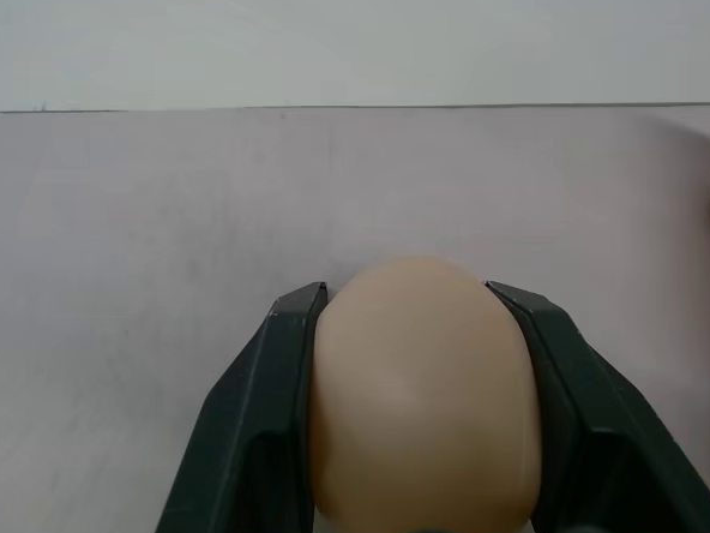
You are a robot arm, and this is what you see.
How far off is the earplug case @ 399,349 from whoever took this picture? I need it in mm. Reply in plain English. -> I can't tell, because I don't see any earplug case.
I want to know how far the spot at 2,489 is from the camera. I need it in mm. Reply in plain English. -> Maybe 83 mm.
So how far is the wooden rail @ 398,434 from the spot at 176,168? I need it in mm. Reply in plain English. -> I can't see the wooden rail here.
Tell me the distance from the viewpoint to the egg @ 421,399. I need it in mm. Reply in plain English. -> Close to 64 mm.
